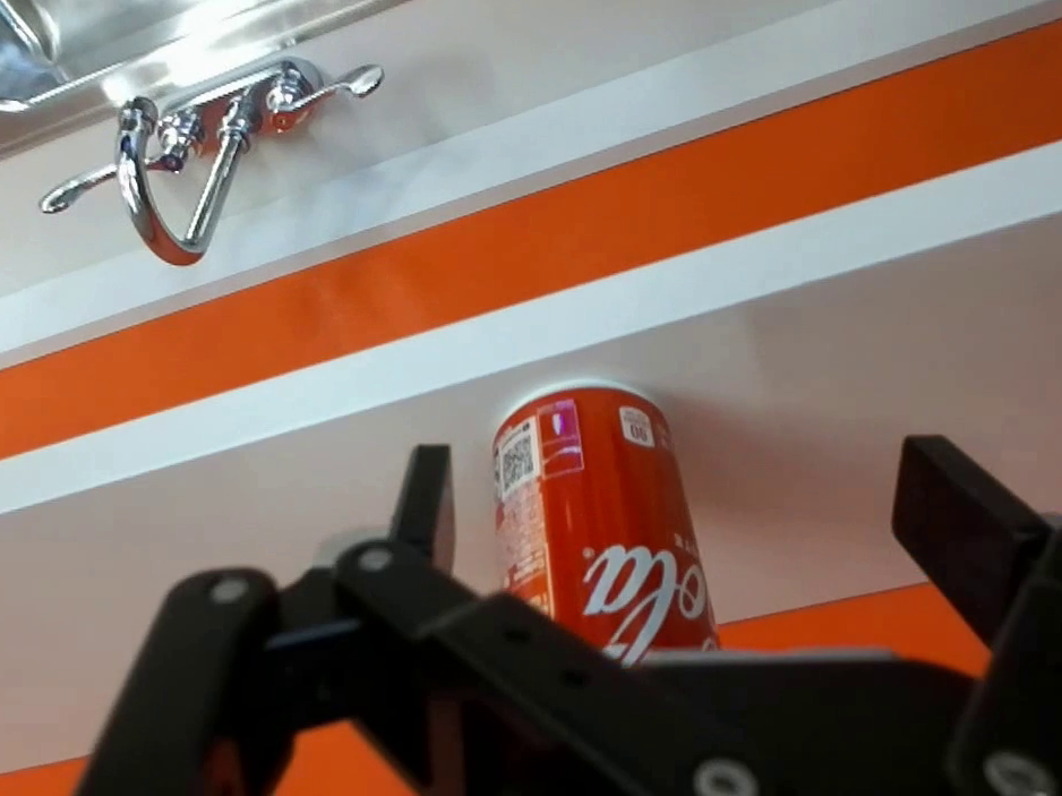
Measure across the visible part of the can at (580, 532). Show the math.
True span ~ 5.5 cm
Edge pixels: (500, 550), (688, 508)
Span in the image = sqrt((688 - 500)**2 + (550 - 508)**2) = 193 px
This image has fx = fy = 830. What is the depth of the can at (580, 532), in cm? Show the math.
Distance = focal length * true span / span in the image = 830 * 5.5 / 193 = 23.7 cm
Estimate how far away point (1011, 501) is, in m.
0.129
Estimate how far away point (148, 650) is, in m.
0.098
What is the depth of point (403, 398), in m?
0.249
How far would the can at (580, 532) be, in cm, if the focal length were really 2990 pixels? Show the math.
Distance = focal length * true span / span in the image = 2990 * 5.5 / 193 = 85.2 cm
